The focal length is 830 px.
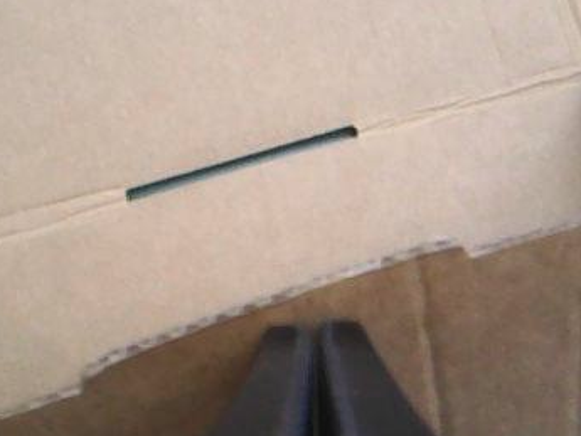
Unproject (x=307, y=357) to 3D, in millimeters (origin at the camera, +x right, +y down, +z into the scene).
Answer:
(2, 17, 105)

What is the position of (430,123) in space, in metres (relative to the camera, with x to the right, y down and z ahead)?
(0.037, -0.025, 0.219)

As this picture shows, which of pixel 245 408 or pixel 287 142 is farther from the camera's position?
pixel 287 142

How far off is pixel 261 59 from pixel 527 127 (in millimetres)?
73

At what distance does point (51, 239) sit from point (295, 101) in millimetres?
71

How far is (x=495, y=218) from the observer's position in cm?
21.4

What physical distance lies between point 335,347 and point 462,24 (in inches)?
5.58

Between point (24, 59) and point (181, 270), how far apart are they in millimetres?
69

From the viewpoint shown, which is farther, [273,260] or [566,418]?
[273,260]

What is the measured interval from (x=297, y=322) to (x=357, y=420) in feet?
0.068

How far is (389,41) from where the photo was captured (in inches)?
8.77

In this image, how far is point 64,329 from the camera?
19.9 centimetres

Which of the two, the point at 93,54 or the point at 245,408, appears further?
the point at 93,54

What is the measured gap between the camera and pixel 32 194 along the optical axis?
20.2 centimetres

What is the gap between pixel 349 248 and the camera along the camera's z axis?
21.2 cm

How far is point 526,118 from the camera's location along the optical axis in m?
0.220

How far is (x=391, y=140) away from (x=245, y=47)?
0.152 ft

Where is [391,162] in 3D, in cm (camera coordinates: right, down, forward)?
(2.6, -1.5, 21.7)

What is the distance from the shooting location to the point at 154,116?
0.217 metres

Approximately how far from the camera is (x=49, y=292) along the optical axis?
0.201 metres

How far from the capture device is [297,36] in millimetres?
222
